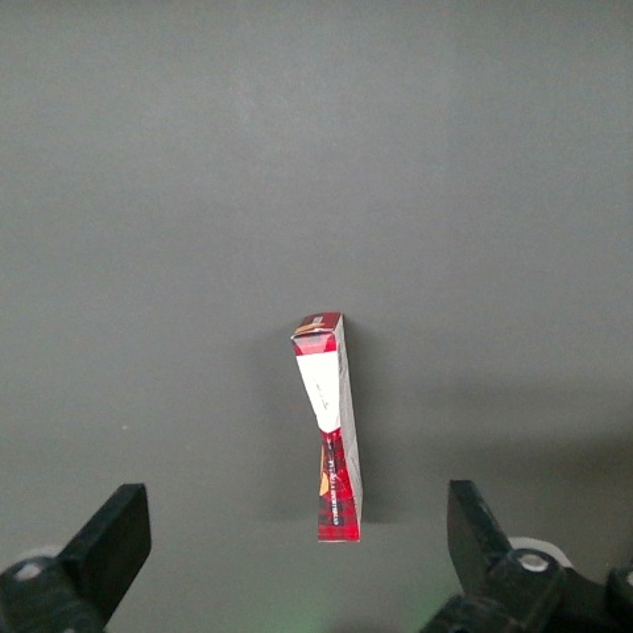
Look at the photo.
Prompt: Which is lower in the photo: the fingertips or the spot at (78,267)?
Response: the fingertips

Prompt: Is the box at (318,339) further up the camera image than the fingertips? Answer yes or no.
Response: yes

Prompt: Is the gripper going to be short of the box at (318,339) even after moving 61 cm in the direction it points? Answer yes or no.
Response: no

